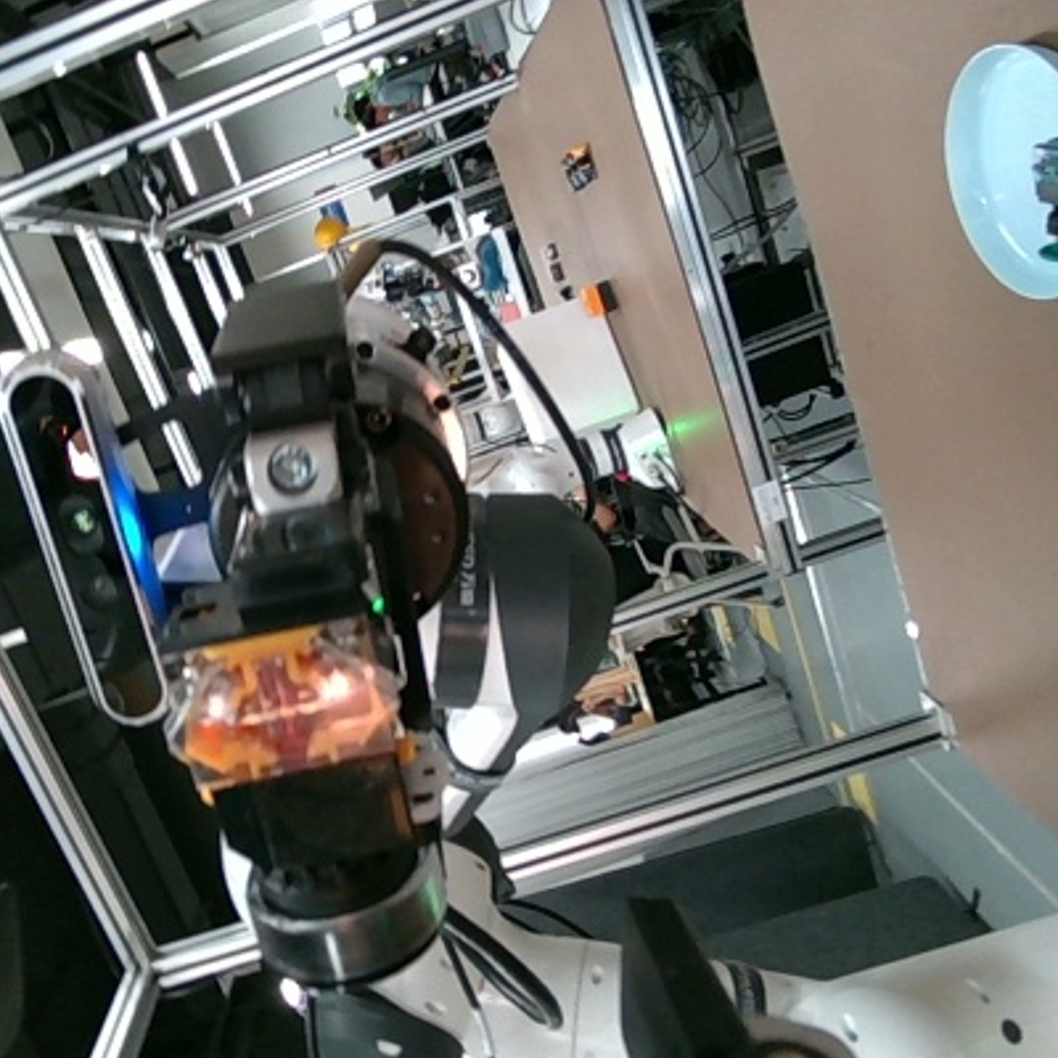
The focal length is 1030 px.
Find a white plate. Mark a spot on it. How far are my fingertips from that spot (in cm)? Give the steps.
Where the fingertips would meet: at (327, 916), depth ≈ 16.4 cm
White plate: at (1019, 96), depth ≈ 71.6 cm
Forward = object depth − fingertip depth = 71.6 − 16.4 = 55.2 cm
Right of the fingertips ≈ 45.2 cm
Down from the fingertips ≈ -37.6 cm
Straight-line distance = √(forward² + right² + down²) = √(55.2² + 45.2² + (-37.6)²) = 80.6 cm
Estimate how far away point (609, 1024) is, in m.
0.653
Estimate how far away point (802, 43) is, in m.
1.044
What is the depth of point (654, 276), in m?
2.075
